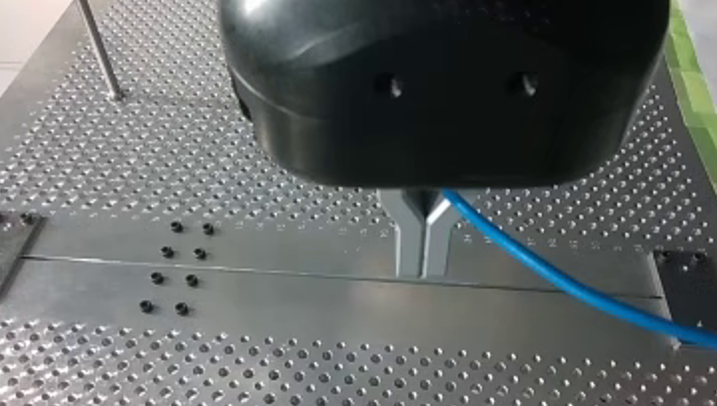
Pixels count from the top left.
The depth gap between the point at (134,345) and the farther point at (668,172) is 0.13 m.
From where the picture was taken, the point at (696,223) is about 0.58 m away.
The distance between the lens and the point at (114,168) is 0.64 m.
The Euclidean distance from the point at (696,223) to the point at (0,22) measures 1.86 m.
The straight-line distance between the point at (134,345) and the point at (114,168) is 0.22 m.
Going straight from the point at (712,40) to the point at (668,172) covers 0.29 m.
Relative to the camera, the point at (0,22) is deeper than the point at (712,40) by 0.96 m.
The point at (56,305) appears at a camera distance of 0.52 m.
